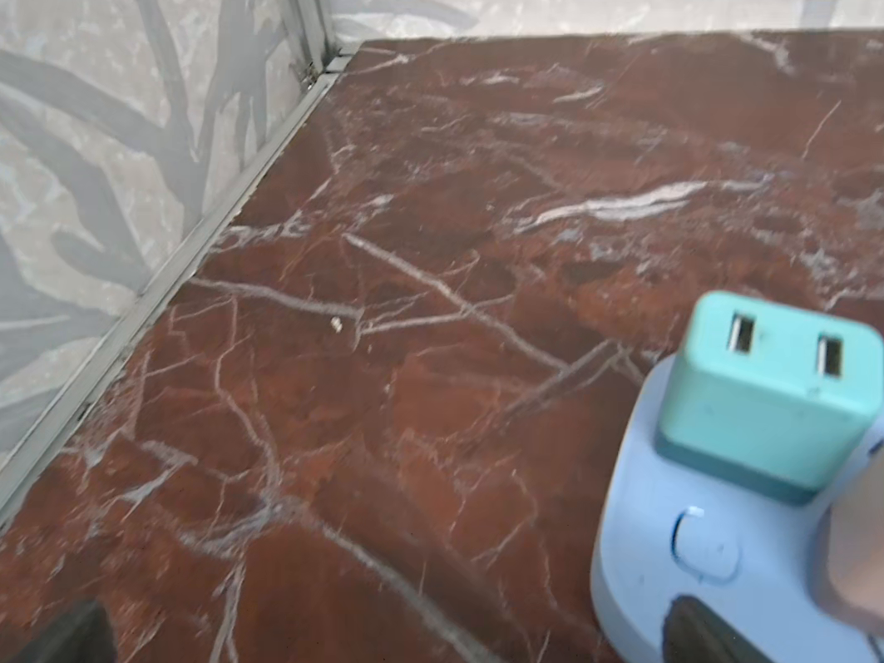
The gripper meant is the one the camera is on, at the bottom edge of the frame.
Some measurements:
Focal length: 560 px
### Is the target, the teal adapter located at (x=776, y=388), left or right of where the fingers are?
Right

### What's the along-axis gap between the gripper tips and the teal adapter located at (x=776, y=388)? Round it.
4 cm

